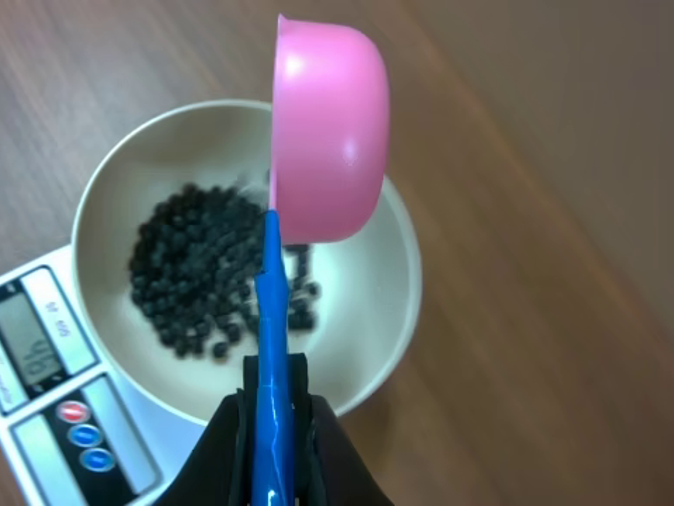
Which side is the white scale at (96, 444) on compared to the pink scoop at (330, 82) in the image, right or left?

Left.

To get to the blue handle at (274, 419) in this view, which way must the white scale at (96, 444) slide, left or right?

Right.

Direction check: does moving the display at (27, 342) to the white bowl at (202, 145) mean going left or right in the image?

Right.

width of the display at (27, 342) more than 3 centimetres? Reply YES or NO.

NO.

